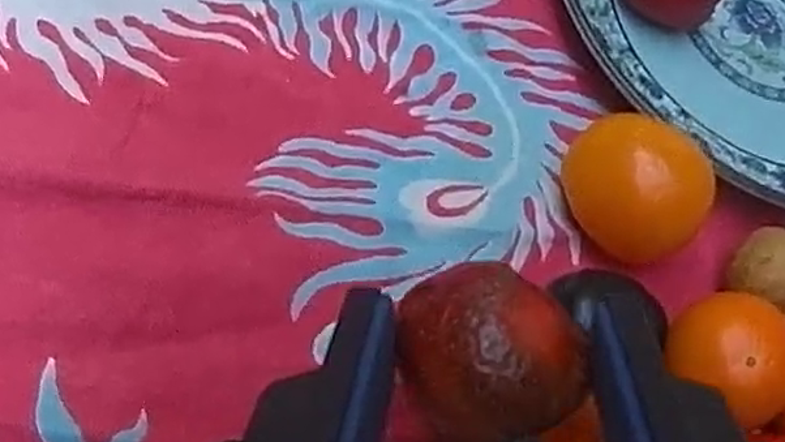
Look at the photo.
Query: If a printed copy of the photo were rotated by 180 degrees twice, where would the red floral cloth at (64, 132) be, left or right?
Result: Left.
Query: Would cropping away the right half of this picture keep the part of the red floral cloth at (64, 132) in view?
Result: Yes.
